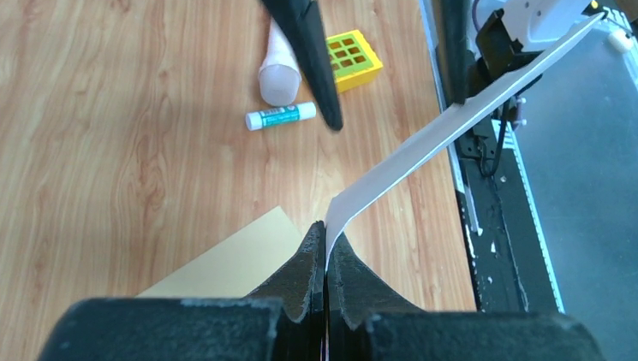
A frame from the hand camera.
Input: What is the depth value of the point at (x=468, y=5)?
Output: 13.1 centimeters.
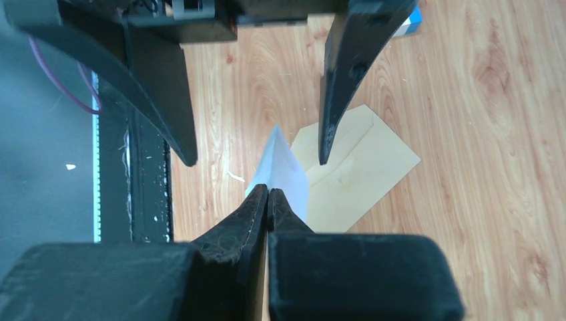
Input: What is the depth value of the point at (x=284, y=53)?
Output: 50.4 centimeters.
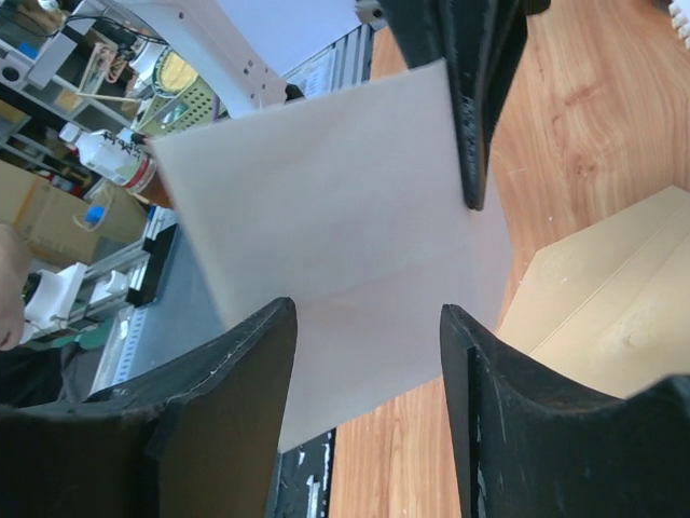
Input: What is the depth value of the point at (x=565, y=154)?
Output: 42.6 centimeters.
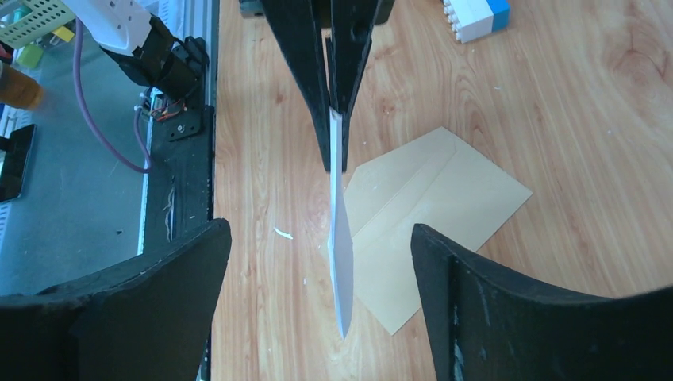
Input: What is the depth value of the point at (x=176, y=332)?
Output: 9.4 centimeters.
